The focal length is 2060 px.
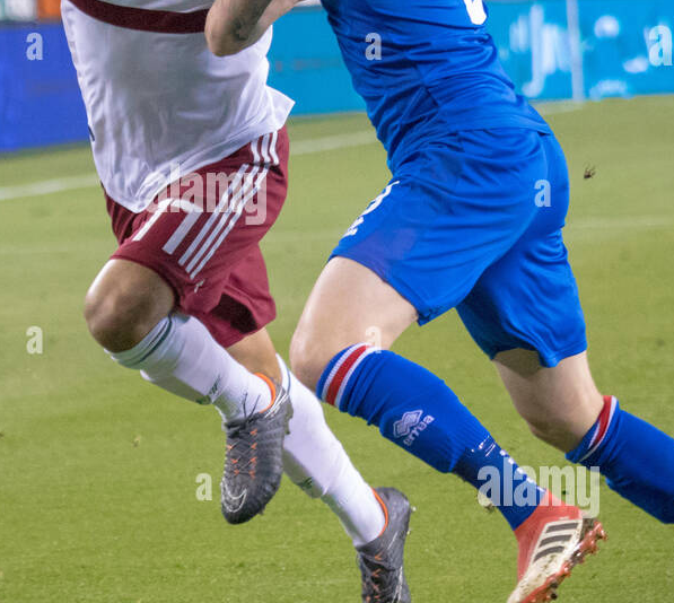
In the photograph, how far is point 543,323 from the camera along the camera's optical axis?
4746mm

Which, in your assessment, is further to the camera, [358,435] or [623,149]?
[623,149]

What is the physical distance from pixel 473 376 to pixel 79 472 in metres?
2.24

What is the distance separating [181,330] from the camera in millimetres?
5492

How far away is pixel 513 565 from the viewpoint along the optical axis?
5901 millimetres

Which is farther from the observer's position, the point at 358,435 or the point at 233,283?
the point at 358,435

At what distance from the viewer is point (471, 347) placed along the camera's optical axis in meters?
9.75

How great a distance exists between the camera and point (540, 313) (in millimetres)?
4737

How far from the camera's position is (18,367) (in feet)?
30.3

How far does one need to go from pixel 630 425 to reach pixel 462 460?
0.43 metres

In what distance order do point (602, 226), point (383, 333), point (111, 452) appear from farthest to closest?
1. point (602, 226)
2. point (111, 452)
3. point (383, 333)

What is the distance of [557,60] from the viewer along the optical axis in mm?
21868

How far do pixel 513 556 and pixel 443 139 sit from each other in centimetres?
179

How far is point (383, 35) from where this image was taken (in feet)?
15.2

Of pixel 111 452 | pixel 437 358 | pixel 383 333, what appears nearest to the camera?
pixel 383 333

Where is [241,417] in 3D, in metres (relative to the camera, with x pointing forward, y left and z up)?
(5.43, 0.25, -0.31)

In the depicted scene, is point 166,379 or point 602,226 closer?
point 166,379

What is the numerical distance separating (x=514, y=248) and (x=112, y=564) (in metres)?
1.86

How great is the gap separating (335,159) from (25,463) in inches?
385

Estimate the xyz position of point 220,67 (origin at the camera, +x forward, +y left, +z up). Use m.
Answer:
(5.61, 0.32, 0.64)

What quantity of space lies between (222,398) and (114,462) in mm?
2020

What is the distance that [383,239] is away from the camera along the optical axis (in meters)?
4.50

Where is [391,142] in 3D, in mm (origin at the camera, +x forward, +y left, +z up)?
(4826, -127, 371)
